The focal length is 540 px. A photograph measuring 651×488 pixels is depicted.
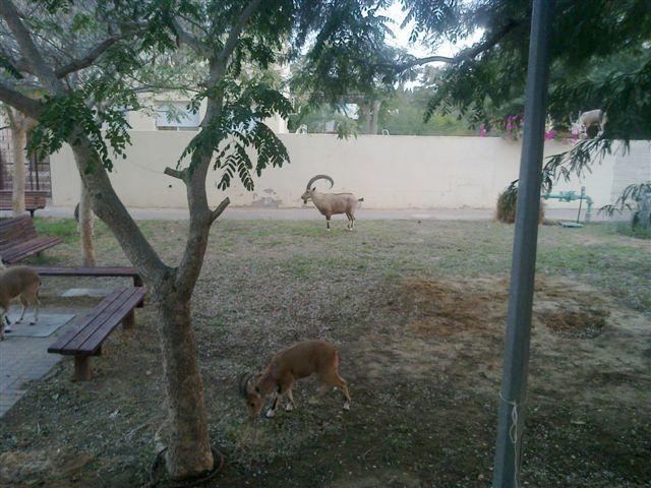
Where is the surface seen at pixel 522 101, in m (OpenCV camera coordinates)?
(3.04, -2.21, 8.41)

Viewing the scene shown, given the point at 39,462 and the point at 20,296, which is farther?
the point at 20,296

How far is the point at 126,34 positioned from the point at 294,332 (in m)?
3.84

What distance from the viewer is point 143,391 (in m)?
5.20

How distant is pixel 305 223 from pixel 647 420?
11129 millimetres

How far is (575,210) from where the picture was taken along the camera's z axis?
1953cm

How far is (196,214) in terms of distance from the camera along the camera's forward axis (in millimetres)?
3707

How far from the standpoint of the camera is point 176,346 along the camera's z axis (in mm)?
3746

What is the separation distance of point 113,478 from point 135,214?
13328 millimetres

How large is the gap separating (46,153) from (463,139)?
16.9 metres

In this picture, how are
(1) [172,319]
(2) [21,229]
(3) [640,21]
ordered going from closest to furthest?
(1) [172,319], (3) [640,21], (2) [21,229]

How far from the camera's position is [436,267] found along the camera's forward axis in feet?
33.3

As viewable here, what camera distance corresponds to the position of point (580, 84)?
5.30m

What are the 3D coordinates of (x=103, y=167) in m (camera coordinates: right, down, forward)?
(-1.46, -0.50, 3.57)

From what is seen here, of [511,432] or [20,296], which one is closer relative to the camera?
[511,432]

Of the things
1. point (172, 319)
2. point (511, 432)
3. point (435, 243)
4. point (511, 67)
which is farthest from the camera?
point (435, 243)

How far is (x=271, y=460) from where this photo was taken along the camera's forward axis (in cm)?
412

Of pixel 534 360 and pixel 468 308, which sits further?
pixel 468 308

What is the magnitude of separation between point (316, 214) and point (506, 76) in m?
10.6

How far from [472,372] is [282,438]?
2.30 meters

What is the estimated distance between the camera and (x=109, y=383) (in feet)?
17.7

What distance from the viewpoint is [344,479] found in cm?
389

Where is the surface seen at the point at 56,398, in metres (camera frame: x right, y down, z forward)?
(-2.53, 1.45, 5.12)
